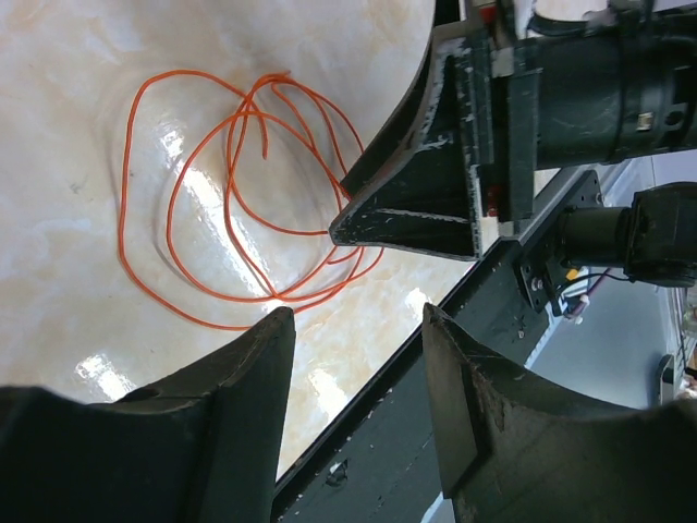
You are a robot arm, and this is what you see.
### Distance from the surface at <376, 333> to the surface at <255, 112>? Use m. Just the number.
0.166

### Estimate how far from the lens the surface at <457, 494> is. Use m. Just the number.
0.097

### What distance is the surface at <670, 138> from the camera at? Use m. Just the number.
0.167

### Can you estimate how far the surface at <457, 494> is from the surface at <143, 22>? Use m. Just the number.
0.226

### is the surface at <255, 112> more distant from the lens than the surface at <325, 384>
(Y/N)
N

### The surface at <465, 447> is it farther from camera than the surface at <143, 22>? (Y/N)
N

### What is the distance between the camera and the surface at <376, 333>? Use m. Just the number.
0.304

